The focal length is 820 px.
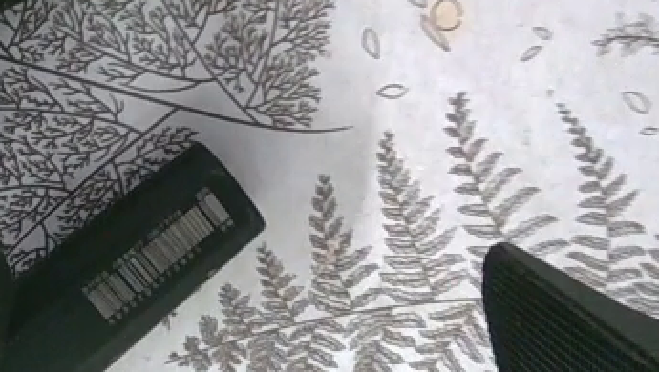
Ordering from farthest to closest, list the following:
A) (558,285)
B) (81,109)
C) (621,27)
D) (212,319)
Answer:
(621,27)
(212,319)
(81,109)
(558,285)

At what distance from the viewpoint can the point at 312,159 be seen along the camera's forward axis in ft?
0.61

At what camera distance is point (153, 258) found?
0.16 m

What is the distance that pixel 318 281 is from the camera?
193 mm

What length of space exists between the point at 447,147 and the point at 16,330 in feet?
0.34

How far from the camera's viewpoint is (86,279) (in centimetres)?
15.8

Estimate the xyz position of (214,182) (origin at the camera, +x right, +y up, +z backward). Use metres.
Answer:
(-0.024, 0.001, -0.168)

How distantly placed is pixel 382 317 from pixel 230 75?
70 millimetres

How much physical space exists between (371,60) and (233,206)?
0.05m

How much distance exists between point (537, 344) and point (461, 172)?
0.257 feet

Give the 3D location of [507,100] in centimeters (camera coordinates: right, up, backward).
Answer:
(4.2, 2.1, -19.9)

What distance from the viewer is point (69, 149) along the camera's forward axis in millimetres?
165

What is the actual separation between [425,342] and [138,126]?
0.09 metres

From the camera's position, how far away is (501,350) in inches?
5.64

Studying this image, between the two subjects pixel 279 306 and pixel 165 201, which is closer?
pixel 165 201

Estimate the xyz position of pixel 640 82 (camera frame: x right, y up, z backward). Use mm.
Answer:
(77, 26, -211)

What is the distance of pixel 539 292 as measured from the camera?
124mm

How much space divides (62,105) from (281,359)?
7.8 cm

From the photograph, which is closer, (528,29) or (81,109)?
(81,109)

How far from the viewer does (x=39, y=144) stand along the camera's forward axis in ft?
0.53

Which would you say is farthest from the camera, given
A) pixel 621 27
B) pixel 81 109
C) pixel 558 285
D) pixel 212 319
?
pixel 621 27

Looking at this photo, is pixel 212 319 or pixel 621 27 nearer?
pixel 212 319

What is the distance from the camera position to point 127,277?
160 mm
